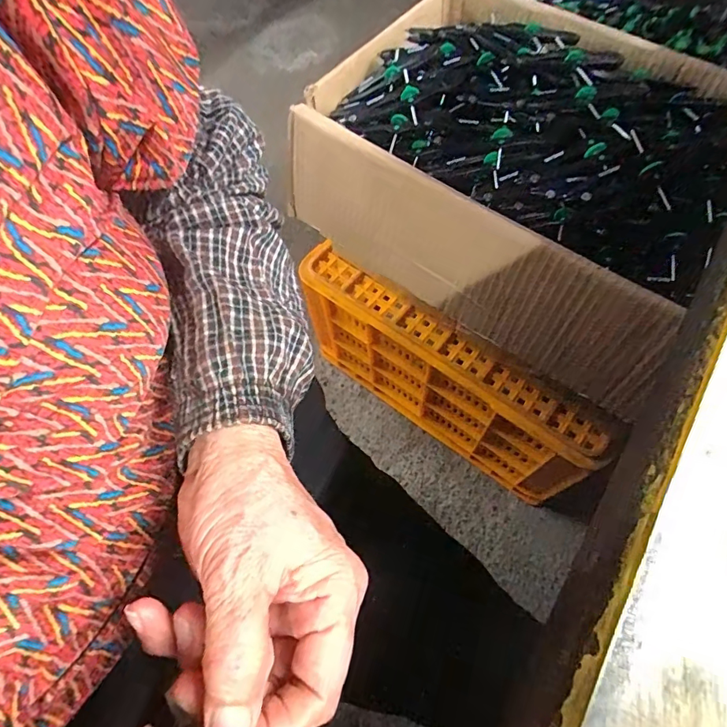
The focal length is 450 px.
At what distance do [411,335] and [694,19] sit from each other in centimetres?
66.9

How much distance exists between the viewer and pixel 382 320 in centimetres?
60.0

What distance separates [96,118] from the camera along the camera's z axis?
170 mm

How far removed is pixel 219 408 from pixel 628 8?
0.878 metres

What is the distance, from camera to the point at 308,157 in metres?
0.462

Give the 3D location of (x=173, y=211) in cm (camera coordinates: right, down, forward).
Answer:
(-10.8, -8.7, 26.0)

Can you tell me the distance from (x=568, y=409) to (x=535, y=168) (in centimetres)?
29.3

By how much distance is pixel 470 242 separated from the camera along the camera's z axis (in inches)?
14.80

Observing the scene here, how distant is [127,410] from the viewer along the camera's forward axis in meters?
0.211

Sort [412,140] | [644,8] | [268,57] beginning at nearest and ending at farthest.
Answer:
1. [412,140]
2. [644,8]
3. [268,57]

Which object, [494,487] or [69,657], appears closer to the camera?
[69,657]

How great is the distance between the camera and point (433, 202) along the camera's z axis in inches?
14.91

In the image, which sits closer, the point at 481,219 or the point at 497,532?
the point at 481,219

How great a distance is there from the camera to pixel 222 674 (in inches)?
5.77

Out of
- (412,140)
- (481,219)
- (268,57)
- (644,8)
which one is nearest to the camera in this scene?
(481,219)

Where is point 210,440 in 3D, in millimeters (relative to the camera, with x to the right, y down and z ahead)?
(-65, 33, 194)

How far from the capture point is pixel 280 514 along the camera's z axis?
0.583ft

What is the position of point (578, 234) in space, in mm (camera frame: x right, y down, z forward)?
(172, -104, 360)

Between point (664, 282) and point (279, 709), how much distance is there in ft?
1.221

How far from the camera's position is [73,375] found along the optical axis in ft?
0.562

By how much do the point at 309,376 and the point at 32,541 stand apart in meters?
0.136

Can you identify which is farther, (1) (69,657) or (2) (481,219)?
(2) (481,219)

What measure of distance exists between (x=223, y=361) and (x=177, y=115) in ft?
0.414
